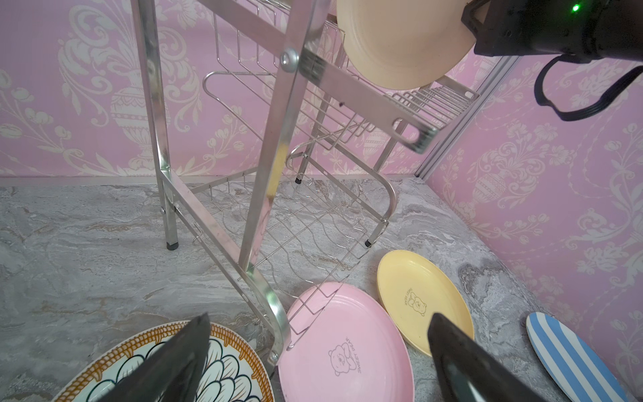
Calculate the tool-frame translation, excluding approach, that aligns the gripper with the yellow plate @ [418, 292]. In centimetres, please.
The in-plane displacement from the gripper axis to the yellow plate @ [418, 292] amounts to 21.1 cm to the right and 28.8 cm down.

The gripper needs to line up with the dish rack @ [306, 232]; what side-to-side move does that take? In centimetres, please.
2.1 cm to the left, approximately.

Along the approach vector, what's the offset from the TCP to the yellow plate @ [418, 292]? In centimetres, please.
Roughly 27.3 cm ahead of the tips.

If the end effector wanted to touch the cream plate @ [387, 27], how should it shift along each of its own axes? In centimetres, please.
In the end effector's own frame, reaching the cream plate @ [387, 27] takes a move of 8.9 cm to the right, 13.9 cm up and 27.6 cm forward.

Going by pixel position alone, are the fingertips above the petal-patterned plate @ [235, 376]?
Yes.

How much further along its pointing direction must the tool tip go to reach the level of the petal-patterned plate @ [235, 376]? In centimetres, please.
8.9 cm forward.

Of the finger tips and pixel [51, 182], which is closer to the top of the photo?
Pixel [51, 182] is nearer the top of the photo than the finger tips.

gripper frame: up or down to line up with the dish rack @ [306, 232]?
In the end effector's frame, the vertical direction toward the dish rack @ [306, 232] is down.

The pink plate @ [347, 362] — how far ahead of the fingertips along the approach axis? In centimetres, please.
About 13.3 cm along the axis.

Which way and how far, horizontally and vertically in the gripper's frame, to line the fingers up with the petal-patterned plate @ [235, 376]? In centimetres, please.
You'd move 9.6 cm to the left and 20.7 cm down.

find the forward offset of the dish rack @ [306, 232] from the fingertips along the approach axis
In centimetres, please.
Roughly 33.8 cm ahead of the tips.

